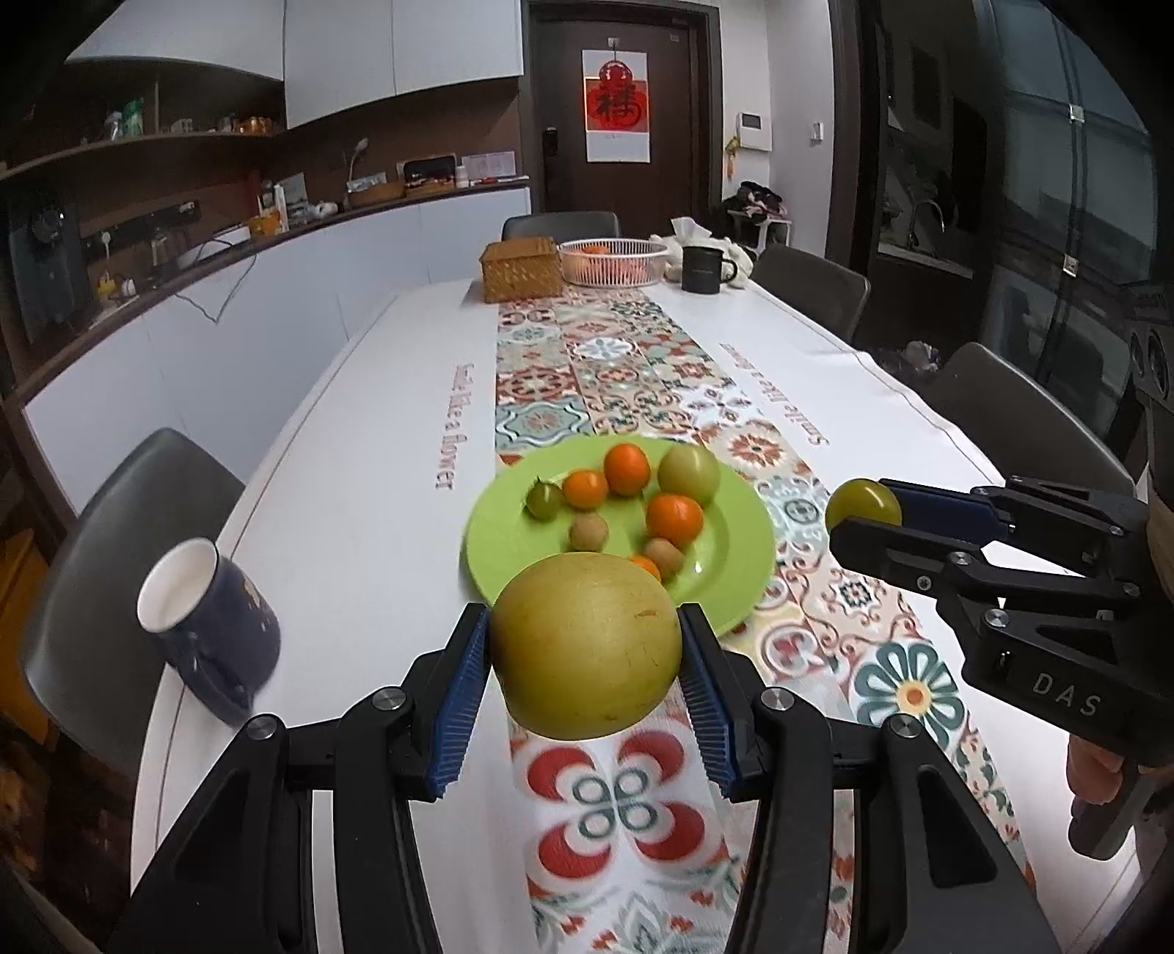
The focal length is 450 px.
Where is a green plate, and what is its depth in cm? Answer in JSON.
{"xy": [727, 571], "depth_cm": 28.9}
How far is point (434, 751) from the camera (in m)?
0.068
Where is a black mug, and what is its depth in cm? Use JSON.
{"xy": [703, 263], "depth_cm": 81.0}
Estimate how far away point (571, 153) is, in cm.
178.4
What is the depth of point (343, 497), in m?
0.385
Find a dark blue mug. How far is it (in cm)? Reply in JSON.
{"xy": [218, 630], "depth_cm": 19.7}
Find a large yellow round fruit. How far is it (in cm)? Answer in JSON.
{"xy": [585, 634], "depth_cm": 9.5}
